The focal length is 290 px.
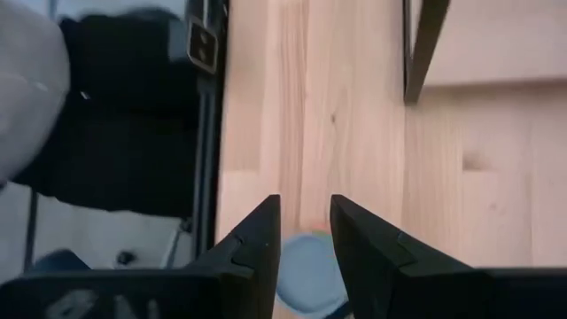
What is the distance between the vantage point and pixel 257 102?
31.0 cm

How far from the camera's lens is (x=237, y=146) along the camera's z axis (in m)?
0.313

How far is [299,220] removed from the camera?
0.284 m

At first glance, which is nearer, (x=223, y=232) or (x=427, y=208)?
(x=427, y=208)

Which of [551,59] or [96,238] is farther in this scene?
[96,238]

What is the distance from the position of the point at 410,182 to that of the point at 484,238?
0.071 m

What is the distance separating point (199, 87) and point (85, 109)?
247 mm

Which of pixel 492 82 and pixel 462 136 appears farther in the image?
pixel 462 136

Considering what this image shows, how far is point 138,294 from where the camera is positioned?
34mm

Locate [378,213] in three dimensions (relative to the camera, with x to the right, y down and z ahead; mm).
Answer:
(86, 48, 261)

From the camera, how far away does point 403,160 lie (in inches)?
10.14

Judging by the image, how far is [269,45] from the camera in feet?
1.019

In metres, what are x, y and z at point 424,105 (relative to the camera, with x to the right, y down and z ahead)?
(0.126, -0.050, 0.256)

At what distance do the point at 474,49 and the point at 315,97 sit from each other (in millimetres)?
135

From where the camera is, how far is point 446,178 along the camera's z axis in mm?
245

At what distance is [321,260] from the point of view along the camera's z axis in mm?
216

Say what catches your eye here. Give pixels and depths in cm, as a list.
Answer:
- blue-topped can [304, 265]: 21.8 cm

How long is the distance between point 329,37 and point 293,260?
0.215m
